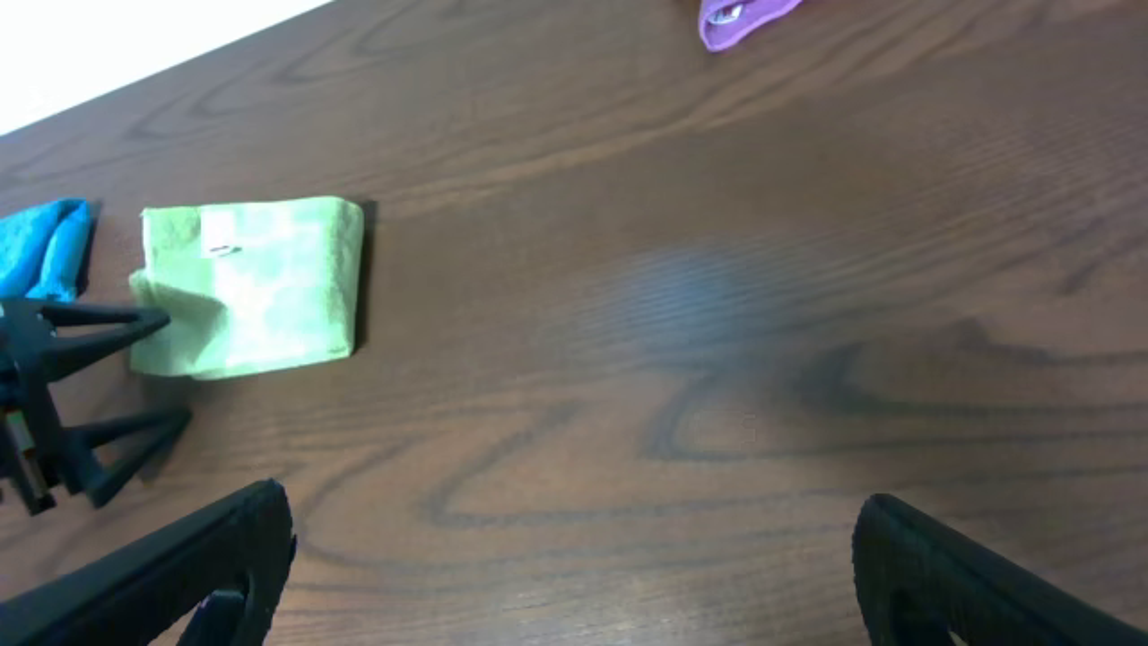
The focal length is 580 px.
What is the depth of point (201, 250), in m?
0.43
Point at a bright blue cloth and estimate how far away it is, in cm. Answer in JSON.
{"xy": [45, 232], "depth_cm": 56.0}
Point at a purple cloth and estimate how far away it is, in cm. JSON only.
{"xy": [723, 38], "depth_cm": 43.1}
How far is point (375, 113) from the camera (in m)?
0.53
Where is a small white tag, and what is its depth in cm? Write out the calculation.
Location: (217, 221)
Edge pixels: (220, 210), (220, 255)
Size in pixels = 255 - 210 = 45 px
Physical size ≈ 3.4 cm
Depth = focal length · physical size / size in pixels = 580 · 3.4 / 45 = 43.8 cm
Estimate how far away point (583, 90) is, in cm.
46.1
